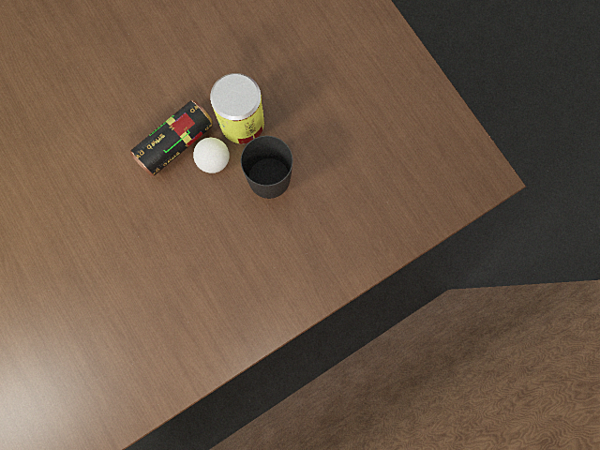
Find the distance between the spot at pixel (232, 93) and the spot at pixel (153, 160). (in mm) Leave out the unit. 167
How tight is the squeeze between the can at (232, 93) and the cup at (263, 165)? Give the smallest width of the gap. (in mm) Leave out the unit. 31
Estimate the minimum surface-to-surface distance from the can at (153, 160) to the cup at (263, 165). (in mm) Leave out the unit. 88
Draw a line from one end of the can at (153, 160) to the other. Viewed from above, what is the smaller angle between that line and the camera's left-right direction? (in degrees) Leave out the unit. 43
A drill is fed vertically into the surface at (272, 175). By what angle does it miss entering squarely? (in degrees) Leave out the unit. 0
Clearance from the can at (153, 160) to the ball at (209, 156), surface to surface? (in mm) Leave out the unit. 11
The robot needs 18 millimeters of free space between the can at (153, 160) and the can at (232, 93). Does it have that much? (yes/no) No.
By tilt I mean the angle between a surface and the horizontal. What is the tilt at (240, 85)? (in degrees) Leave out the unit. 0
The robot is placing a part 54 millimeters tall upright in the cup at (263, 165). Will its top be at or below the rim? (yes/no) Yes.
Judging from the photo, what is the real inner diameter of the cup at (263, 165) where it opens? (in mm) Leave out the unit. 74
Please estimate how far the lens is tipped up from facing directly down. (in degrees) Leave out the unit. 10
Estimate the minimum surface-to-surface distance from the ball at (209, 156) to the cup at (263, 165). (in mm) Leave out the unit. 33
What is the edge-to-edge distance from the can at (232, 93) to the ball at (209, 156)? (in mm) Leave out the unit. 15
